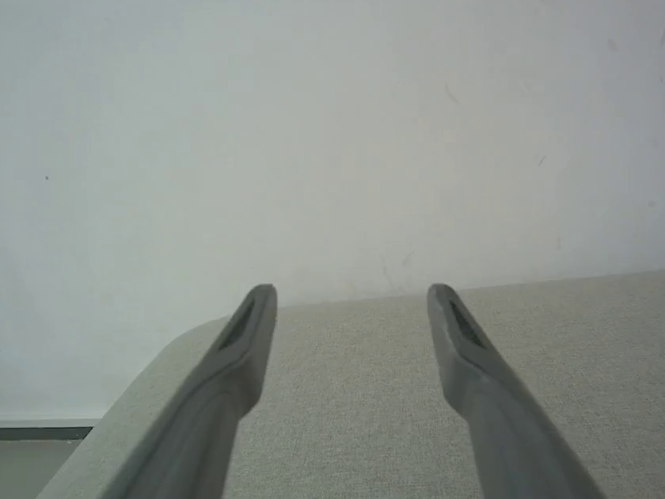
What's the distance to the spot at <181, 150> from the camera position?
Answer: That's 57.4 centimetres.
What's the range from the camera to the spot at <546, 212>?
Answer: 52.2 centimetres.
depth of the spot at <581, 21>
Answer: Roughly 42.4 centimetres.
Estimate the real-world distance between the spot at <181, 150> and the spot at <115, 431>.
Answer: I get 36.7 centimetres.
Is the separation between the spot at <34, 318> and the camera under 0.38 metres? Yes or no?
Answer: no
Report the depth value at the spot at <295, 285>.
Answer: About 63.8 centimetres.
